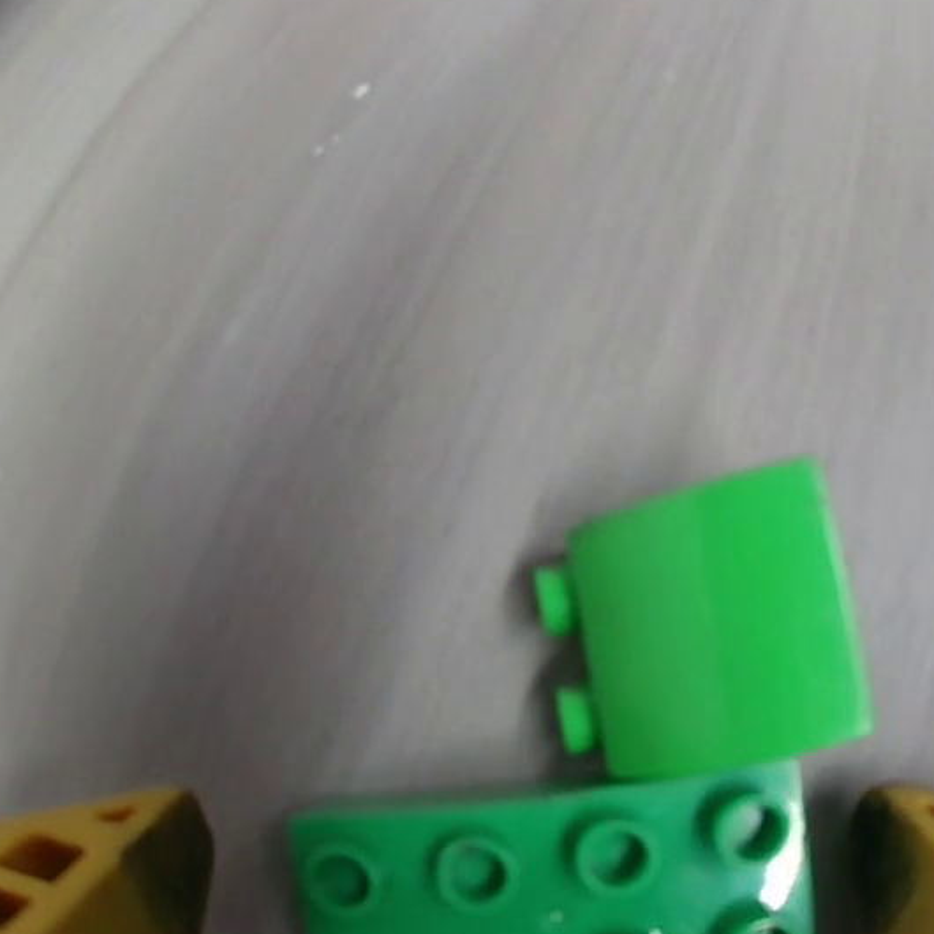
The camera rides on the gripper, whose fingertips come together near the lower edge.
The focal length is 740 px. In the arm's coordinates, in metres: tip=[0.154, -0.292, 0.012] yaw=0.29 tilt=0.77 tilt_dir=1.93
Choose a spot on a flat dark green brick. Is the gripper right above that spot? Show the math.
Flat dark green brick: at (550, 917)
Where the gripper would land: (531, 846)
Offset right in the image ≈ 0.002 m
Offset up in the image ≈ -0.006 m
Image right, in the arm's axes = (cos(yaw), sin(yaw)) = (cos(0.29), sin(0.29)) = (0.958, 0.286)
Image up, in the arm's axes = (-sin(yaw), cos(yaw)) = (-0.286, 0.958)
Move = offset right × image right + offset up × image up = 0.002 × (0.958, 0.286) + (-0.006) × (-0.286, 0.958) = (0.004, -0.005) m
New position = tip + move = (0.154, -0.292) + (0.004, -0.005) = (0.158, -0.297) m
Length of the move = √(0.004² + (-0.005)²) = 0.006 m
Lined up (within 0.02 m)? 0.006 < 0.02, so yes
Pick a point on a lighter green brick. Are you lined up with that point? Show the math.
Lighter green brick: at (718, 626)
Where the gripper would land: (531, 846)
Offset right in the image ≈ 0.020 m
Offset up in the image ≈ 0.028 m
Image right, in the arm's axes = (cos(yaw), sin(yaw)) = (cos(0.29), sin(0.29)) = (0.958, 0.286)
Image up, in the arm's axes = (-sin(yaw), cos(yaw)) = (-0.286, 0.958)
Move = offset right × image right + offset up × image up = 0.020 × (0.958, 0.286) + 0.028 × (-0.286, 0.958) = (0.011, 0.033) m
New position = tip + move = (0.154, -0.292) + (0.011, 0.033) = (0.165, -0.259) m
Length of the move = √(0.011² + 0.033²) = 0.035 m
Lined up (within 0.02 m)? 0.035 ≥ 0.02, so no
